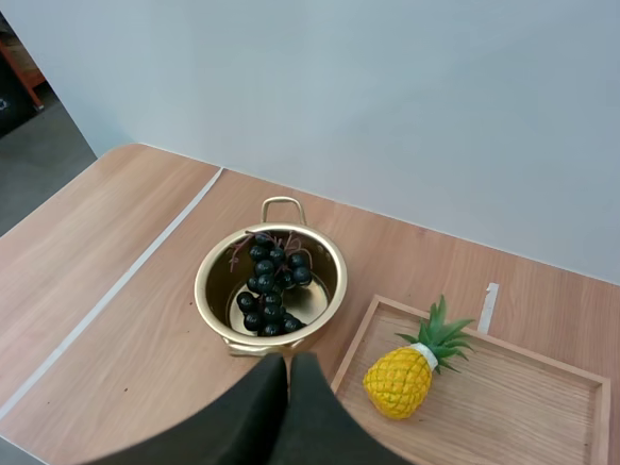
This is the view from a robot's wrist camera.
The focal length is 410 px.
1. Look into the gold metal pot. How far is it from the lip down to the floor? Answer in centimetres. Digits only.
6.6
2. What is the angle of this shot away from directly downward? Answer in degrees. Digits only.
42
